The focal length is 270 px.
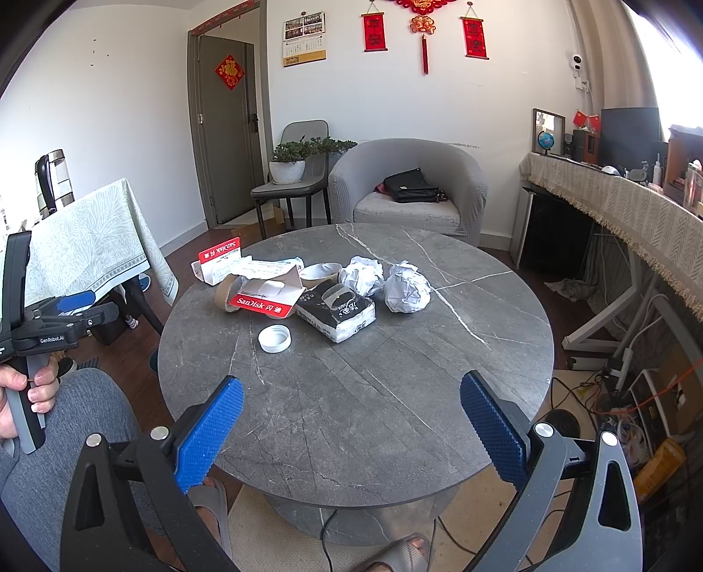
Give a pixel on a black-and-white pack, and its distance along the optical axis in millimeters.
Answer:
(338,313), 250 millimeters

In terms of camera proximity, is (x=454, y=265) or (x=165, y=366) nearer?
(x=165, y=366)

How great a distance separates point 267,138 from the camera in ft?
5.492

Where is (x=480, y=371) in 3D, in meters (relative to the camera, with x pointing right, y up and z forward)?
(0.112, -0.065, 0.210)

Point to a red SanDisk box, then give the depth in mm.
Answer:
(264, 295), 283 mm

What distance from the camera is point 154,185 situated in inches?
62.82

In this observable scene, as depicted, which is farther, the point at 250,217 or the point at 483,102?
the point at 250,217

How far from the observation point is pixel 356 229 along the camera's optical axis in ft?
1.640

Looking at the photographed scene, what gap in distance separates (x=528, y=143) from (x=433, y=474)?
71.39 inches

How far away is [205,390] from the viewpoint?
20.3cm

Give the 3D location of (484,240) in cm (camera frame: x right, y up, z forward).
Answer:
(89.7, 37.7, 162.3)

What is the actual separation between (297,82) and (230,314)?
184.6cm

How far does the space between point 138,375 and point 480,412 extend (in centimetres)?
122.2

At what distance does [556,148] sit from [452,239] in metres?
1.488

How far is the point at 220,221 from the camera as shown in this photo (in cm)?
236.7

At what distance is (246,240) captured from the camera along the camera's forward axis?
1.807 meters

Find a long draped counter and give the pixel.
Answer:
(624,211)

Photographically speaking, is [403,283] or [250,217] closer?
[403,283]

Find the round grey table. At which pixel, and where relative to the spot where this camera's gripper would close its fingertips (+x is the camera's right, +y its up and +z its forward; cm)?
(352, 396), offset (0.0, -4.1, 7.2)

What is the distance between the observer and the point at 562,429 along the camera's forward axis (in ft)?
1.851

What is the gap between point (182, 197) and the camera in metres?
1.913

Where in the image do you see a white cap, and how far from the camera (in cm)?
(273, 340), 25.3 cm
